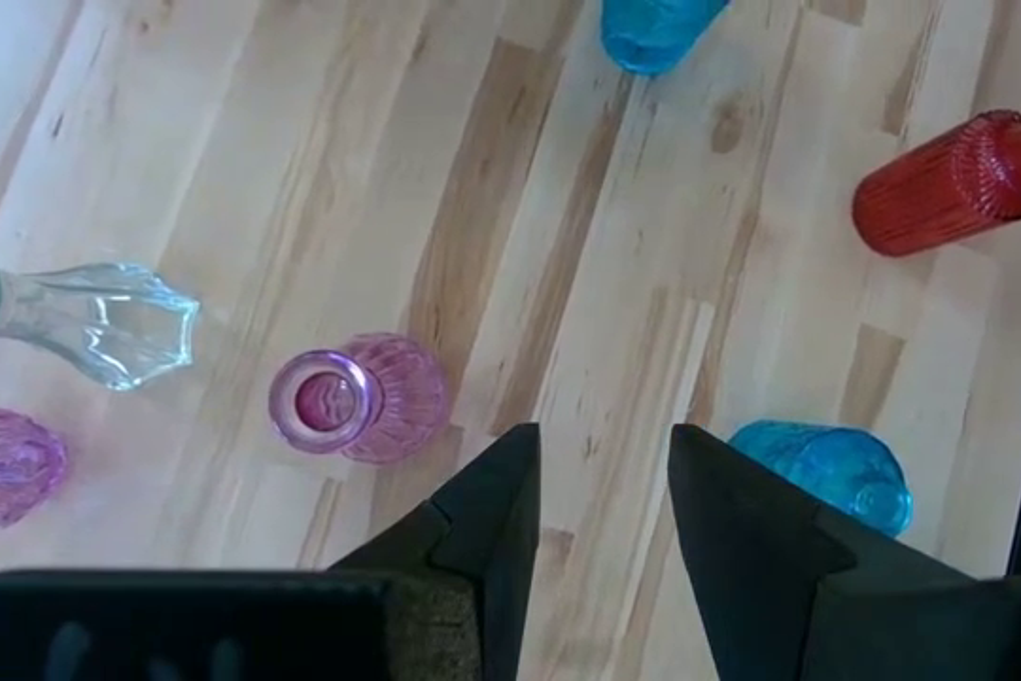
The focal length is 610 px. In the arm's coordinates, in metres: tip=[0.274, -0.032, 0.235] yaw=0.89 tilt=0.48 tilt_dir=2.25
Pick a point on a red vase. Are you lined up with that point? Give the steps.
Red vase: at (967, 182)
Spot straight below the gripper: (529, 431)
Gap right in the picture ≈ 0.211 m
Gap up in the picture ≈ 0.123 m
Picture right, in the arm's axes = (cos(yaw), sin(yaw)) = (cos(0.89), sin(0.89)) = (0.629, 0.777)
Picture up, in the arm's axes = (-sin(yaw), cos(yaw)) = (-0.777, 0.629)
Move = gap right · picture right + gap up · picture up = 0.211 · (0.629, 0.777) + 0.123 · (-0.777, 0.629) = (0.037, 0.241) m
New position = tip + move = (0.274, -0.032) + (0.037, 0.241) = (0.311, 0.209) m
Length of the move = √(0.037² + 0.241²) = 0.244 m
Lined up (within 0.02 m)? 0.244 ≥ 0.02, so no
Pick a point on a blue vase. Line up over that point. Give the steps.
Blue vase: at (832, 460)
Spot straight below the gripper: (529, 431)
Gap right in the picture ≈ 0.135 m
Gap up in the picture ≈ -0.012 m
Picture right, in the arm's axes = (cos(yaw), sin(yaw)) = (cos(0.89), sin(0.89)) = (0.629, 0.777)
Picture up, in the arm's axes = (-sin(yaw), cos(yaw)) = (-0.777, 0.629)
Move = gap right · picture right + gap up · picture up = 0.135 · (0.629, 0.777) + (-0.012) · (-0.777, 0.629) = (0.094, 0.097) m
New position = tip + move = (0.274, -0.032) + (0.094, 0.097) = (0.368, 0.065) m
Length of the move = √(0.094² + 0.097²) = 0.135 m
Lined up before moving (within 0.02 m)? 0.135 ≥ 0.02, so no
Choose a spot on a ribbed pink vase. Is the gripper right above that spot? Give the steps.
Ribbed pink vase: at (6, 453)
Spot straight below the gripper: (529, 431)
Gap right in the picture ≈ -0.245 m
Gap up in the picture ≈ -0.009 m
Picture right, in the arm's axes = (cos(yaw), sin(yaw)) = (cos(0.89), sin(0.89)) = (0.629, 0.777)
Picture up, in the arm's axes = (-sin(yaw), cos(yaw)) = (-0.777, 0.629)
Move = gap right · picture right + gap up · picture up = -0.245 · (0.629, 0.777) + (-0.009) · (-0.777, 0.629) = (-0.147, -0.196) m
New position = tip + move = (0.274, -0.032) + (-0.147, -0.196) = (0.127, -0.228) m
Length of the move = √((-0.147)² + (-0.196)²) = 0.245 m
Lined up (within 0.02 m)? 0.245 ≥ 0.02, so no
